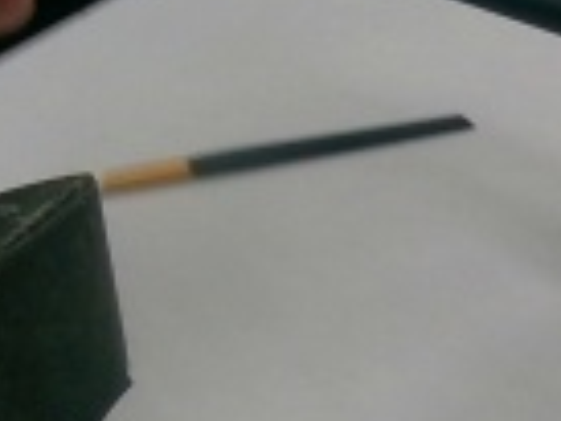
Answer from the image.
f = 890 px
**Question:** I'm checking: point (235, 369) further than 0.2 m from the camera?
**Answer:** yes

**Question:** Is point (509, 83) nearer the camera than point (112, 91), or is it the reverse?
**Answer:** point (509, 83)

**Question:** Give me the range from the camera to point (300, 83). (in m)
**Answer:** about 0.384 m

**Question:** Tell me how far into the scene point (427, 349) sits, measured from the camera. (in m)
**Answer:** about 0.253 m

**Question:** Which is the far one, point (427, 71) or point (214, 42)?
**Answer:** point (214, 42)

